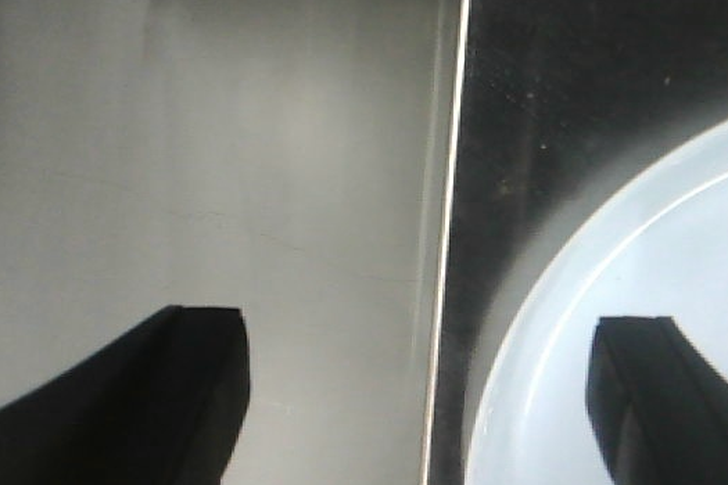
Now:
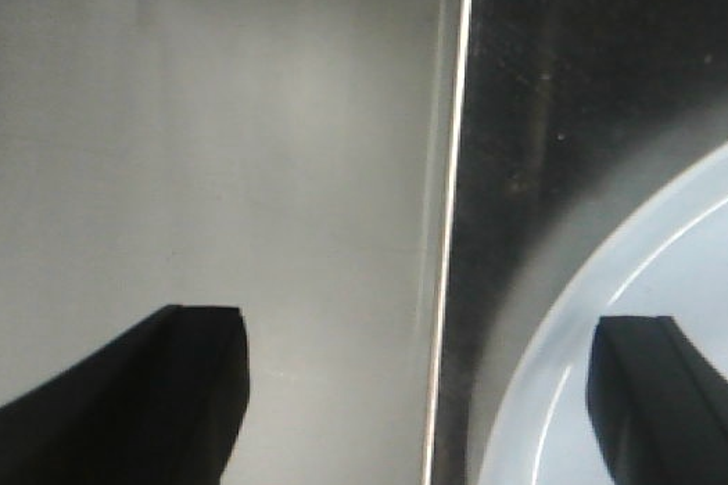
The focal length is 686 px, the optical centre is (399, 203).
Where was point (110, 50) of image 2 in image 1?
[116, 82]
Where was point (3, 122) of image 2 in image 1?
[9, 151]
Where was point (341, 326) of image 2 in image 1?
[338, 353]
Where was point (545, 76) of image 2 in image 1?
[530, 95]
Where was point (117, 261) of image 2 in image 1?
[117, 288]
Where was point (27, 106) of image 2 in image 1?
[33, 135]
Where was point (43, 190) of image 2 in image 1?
[47, 218]
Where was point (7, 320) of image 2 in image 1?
[6, 347]
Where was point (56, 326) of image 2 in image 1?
[55, 352]
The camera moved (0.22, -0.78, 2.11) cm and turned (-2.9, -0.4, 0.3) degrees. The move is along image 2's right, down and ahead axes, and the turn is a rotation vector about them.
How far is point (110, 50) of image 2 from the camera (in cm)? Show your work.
Same point in image 1: (116, 82)
Lens distortion: small
Corrected for the turn = (116, 82) rotated by (2.9, 0.4, -0.3) degrees = (118, 48)
Parallax in x = 118 - 110 = 8 px, too small to triangulate
Depth: about 95.9 cm
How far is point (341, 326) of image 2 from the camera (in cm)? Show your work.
Same point in image 1: (338, 353)
Lens distortion: small
Corrected for the turn = (338, 353) rotated by (2.9, 0.4, -0.3) degrees = (344, 317)
Parallax in y = 317 - 326 = -9 px, too small to triangulate
Depth: about 96.6 cm
